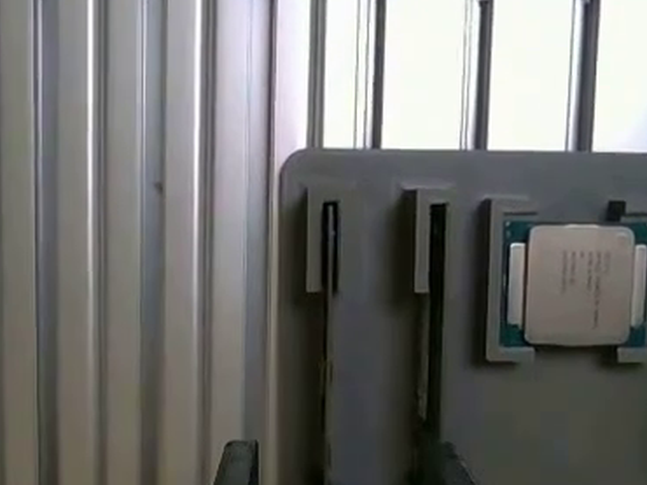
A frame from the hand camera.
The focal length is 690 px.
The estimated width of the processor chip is 3.8cm.
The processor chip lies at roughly 23.8cm from the camera.
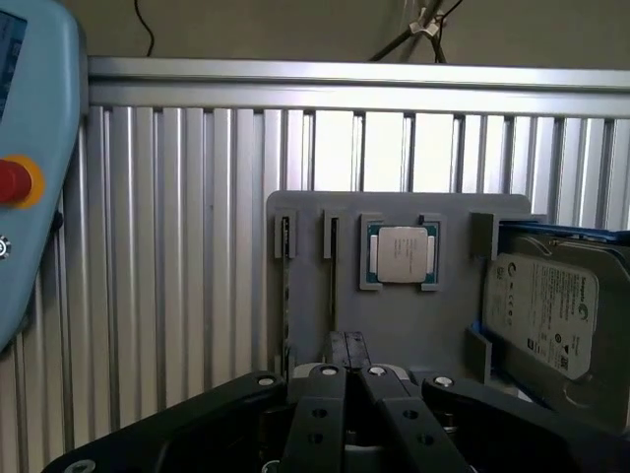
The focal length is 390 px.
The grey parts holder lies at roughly 31.2cm from the camera.
